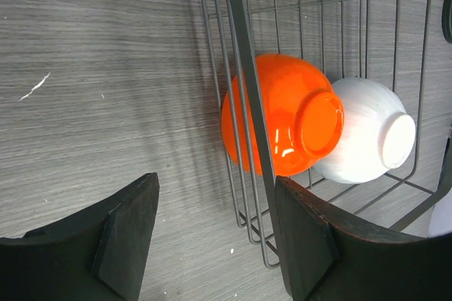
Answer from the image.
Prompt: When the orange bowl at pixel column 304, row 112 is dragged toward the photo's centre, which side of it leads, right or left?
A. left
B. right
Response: A.

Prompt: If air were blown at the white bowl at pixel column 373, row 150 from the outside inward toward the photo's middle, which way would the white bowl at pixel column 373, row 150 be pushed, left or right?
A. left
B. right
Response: A.

